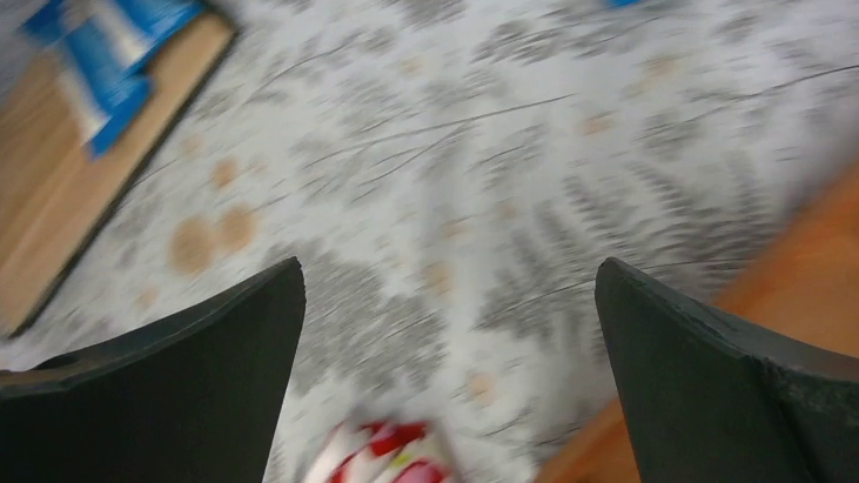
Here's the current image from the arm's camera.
### In the camera image, which side of the gripper is the wooden tray at (x=843, y=287) on: left or right?
right

### Would translating the blue candy bag at (x=105, y=91) in the image's +x direction increase its horizontal distance from the gripper? (yes/no)
No

### To reach the blue candy bag at (x=105, y=91), which is stationary, would the wooden tray at (x=843, y=287) move closer to the camera or farther from the camera?
farther

### In the camera image, is the wooden tray at (x=843, y=287) up or down from the blue candy bag at (x=105, y=91)?
down

